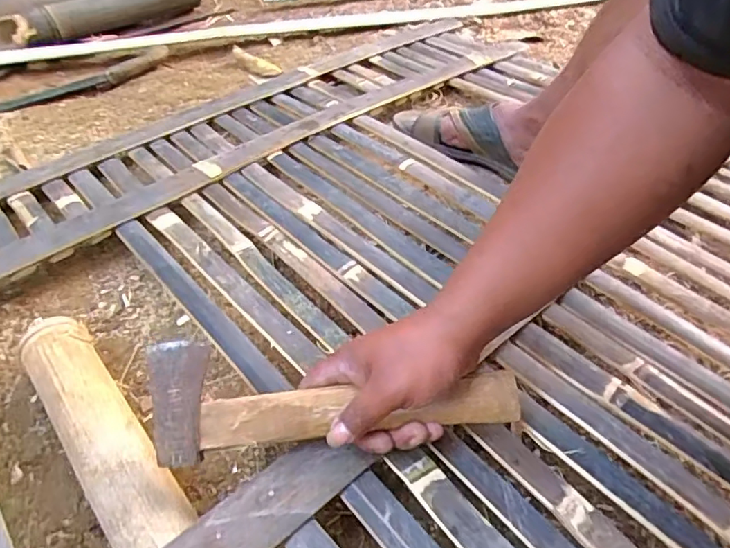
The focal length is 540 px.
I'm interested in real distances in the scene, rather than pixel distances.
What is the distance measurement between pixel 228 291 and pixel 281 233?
108 millimetres

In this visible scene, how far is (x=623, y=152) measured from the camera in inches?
12.98

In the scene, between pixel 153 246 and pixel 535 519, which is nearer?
pixel 535 519

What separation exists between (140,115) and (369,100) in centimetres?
36.7

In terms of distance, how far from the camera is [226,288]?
1.790ft

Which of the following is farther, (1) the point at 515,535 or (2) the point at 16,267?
(2) the point at 16,267

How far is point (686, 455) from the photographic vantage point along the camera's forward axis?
432 mm

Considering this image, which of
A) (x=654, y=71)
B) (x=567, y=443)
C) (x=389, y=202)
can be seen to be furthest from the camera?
(x=389, y=202)

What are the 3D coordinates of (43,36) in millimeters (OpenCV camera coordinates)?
(-588, -434, 943)

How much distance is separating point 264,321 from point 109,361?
0.559 ft

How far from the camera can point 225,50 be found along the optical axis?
1016mm

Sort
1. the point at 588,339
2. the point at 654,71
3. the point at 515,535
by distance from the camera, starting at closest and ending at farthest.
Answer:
the point at 654,71 < the point at 515,535 < the point at 588,339

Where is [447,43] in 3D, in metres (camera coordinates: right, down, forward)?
(0.162, -0.455, 1.063)

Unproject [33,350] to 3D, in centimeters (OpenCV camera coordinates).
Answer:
(-30.1, 6.9, 47.4)

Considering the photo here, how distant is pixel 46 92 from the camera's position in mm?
877

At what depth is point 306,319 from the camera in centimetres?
52.6

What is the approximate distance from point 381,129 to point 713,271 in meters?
0.456

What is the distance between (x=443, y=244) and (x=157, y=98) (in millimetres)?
568

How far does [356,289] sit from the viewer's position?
557 mm

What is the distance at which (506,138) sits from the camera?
748 millimetres

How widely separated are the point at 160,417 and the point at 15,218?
0.419m

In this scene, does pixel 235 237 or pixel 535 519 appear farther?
pixel 235 237

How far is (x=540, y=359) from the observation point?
0.494 metres
